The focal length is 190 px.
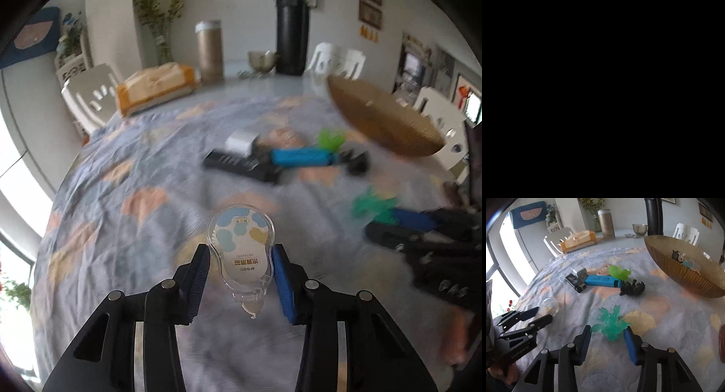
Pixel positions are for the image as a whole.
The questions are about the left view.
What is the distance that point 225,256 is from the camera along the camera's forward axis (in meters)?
0.109

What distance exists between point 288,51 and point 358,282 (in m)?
0.686

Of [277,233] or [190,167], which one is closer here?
[277,233]

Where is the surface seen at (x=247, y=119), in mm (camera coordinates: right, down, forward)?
(13, -131, 276)

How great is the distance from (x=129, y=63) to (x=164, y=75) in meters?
0.502

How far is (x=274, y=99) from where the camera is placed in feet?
1.115

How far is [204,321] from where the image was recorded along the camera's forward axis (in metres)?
0.103

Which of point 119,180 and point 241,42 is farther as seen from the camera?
point 241,42

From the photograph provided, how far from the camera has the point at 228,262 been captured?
10.7 cm

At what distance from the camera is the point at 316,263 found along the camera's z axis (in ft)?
0.422

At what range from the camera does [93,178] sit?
19.9 cm

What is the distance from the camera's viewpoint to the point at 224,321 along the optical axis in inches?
4.07

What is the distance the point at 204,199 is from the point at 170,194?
3.6 cm

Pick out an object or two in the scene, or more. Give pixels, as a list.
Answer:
- clear correction-tape dispenser [241, 241]

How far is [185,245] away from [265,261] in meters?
0.068

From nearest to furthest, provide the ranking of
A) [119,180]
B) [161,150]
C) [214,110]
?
[119,180]
[161,150]
[214,110]

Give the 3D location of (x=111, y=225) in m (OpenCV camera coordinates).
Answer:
(-0.127, 0.024, 0.152)

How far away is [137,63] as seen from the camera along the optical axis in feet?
1.852
